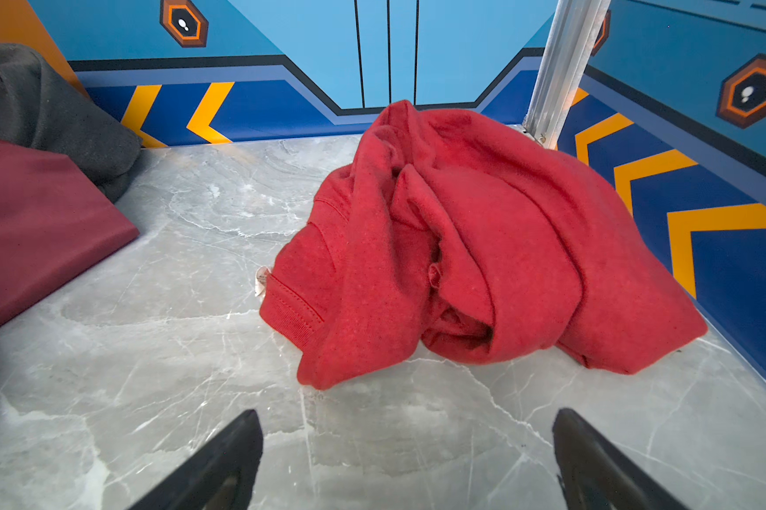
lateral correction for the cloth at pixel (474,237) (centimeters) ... right: 3.7
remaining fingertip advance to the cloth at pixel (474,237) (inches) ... 3.1
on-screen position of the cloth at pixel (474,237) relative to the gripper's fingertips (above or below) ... above
